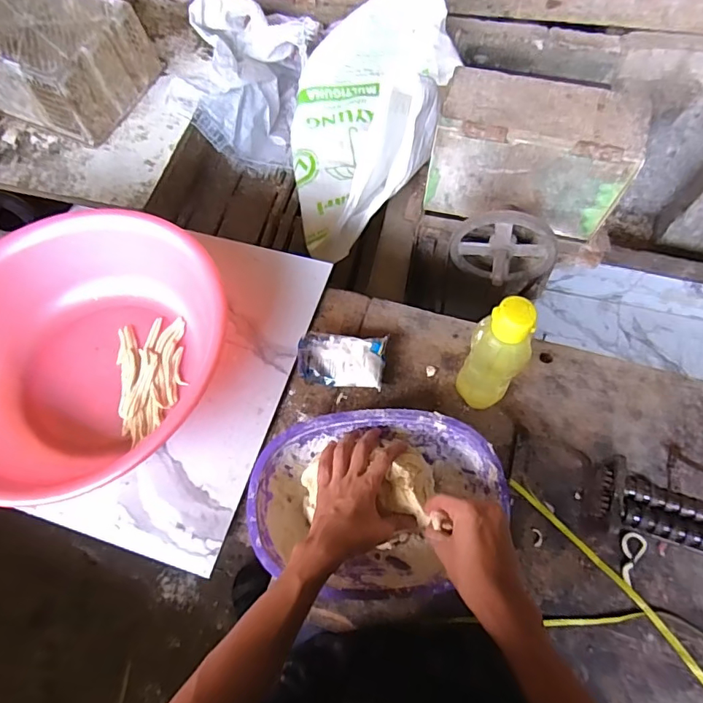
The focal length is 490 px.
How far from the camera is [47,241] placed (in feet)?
2.429

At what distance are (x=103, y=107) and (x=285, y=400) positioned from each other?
1020mm

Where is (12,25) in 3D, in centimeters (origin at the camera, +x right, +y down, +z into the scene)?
(-81.8, -78.3, 121.7)

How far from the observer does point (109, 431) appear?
0.722 meters

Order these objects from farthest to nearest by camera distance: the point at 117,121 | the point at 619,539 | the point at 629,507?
1. the point at 117,121
2. the point at 619,539
3. the point at 629,507

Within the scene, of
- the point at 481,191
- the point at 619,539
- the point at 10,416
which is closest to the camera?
the point at 619,539

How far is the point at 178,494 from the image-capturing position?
65.2 centimetres

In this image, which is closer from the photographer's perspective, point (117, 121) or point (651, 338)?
point (117, 121)

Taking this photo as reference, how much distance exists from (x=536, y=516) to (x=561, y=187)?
621 mm

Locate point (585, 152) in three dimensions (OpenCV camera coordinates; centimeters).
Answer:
(39.8, -33.5, 84.8)

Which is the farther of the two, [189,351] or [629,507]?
[189,351]

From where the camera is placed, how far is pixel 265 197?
54.88 inches

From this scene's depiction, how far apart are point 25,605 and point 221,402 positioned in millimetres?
1162

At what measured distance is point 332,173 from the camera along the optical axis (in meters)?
1.205

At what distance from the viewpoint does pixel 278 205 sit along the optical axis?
1.380 metres

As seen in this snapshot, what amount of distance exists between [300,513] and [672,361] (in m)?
1.509

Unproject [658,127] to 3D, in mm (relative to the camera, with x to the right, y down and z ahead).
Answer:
(974, -706, 1592)

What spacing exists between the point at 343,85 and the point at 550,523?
1138 millimetres

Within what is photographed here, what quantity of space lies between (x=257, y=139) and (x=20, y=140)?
0.603 meters

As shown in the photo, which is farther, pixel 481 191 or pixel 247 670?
pixel 481 191

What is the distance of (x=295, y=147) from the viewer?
125.1cm

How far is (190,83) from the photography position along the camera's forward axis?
1.310 meters

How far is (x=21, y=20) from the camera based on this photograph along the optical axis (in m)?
1.229
